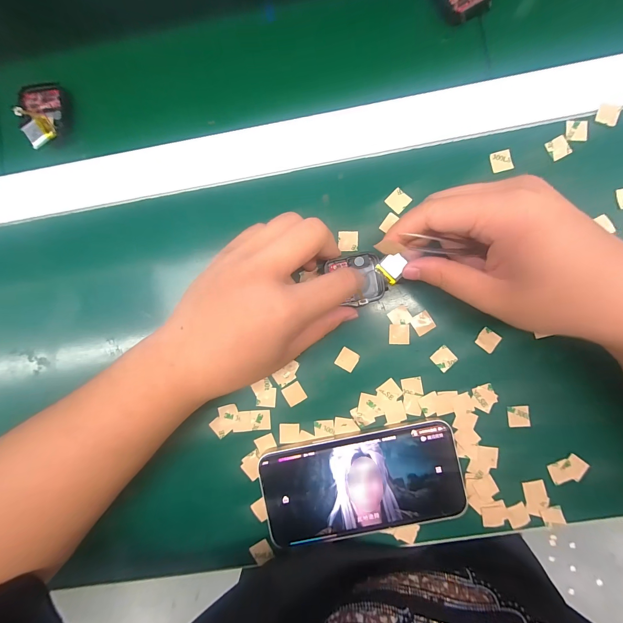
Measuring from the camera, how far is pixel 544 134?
222mm

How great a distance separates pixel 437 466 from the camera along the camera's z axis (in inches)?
8.41

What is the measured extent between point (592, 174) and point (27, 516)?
446mm

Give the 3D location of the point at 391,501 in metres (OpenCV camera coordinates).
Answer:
(0.058, 0.139, 0.214)

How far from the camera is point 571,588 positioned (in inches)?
35.69

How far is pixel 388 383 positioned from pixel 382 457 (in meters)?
0.053

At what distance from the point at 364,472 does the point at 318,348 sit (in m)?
0.097

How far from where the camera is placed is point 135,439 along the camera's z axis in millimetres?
176

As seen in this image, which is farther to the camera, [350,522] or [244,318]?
[350,522]

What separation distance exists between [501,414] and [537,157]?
0.196m

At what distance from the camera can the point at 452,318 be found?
8.76 inches

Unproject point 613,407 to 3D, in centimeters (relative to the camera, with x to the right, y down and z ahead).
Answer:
(21.9, 7.0, 21.4)

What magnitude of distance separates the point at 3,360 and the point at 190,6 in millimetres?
2073

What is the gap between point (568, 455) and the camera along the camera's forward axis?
217 mm

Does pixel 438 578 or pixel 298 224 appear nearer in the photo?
pixel 298 224

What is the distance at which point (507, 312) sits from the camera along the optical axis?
0.547ft

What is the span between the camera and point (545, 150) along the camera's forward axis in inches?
8.73

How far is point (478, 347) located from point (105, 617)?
0.519m

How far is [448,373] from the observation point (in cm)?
22.1

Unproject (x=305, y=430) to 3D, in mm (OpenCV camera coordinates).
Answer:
(-4, 92, 225)

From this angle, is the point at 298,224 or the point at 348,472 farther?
the point at 348,472
